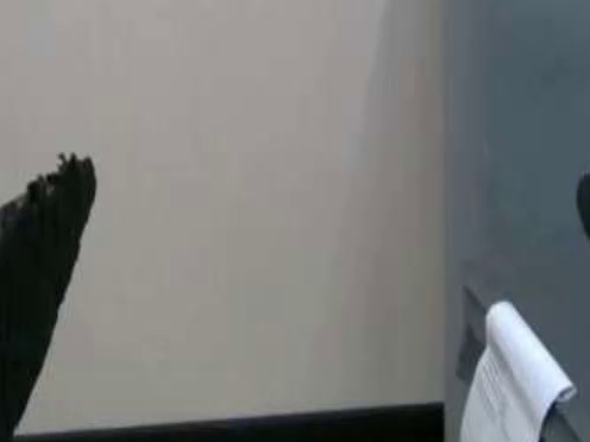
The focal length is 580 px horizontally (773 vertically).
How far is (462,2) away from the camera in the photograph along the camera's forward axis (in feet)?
1.634

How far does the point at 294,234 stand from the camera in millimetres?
673

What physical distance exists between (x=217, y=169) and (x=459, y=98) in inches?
10.82

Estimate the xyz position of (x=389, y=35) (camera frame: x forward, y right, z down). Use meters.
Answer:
(0.618, 0.102, -0.151)

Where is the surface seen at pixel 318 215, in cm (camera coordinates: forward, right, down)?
(66.7, 2.6, -0.5)

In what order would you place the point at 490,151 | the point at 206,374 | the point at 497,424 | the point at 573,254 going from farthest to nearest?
the point at 206,374
the point at 490,151
the point at 573,254
the point at 497,424

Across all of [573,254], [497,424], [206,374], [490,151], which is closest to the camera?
[497,424]

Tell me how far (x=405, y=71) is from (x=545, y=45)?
192mm

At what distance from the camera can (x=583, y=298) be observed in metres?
0.326

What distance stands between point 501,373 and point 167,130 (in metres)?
0.441

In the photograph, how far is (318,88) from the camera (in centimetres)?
63.3

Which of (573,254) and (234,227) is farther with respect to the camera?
(234,227)

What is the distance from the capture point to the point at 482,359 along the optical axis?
33.8 centimetres

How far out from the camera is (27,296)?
96mm

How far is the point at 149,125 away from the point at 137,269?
0.131m

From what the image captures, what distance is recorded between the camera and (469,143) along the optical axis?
1.673 ft

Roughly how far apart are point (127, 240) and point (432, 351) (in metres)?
0.376

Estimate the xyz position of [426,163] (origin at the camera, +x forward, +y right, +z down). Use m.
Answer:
(0.652, 0.148, -0.049)

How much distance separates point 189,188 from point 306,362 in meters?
0.213

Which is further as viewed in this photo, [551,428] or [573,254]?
[573,254]

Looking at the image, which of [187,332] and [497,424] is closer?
[497,424]

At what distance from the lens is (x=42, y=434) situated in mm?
730

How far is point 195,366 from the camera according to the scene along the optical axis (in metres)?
0.711
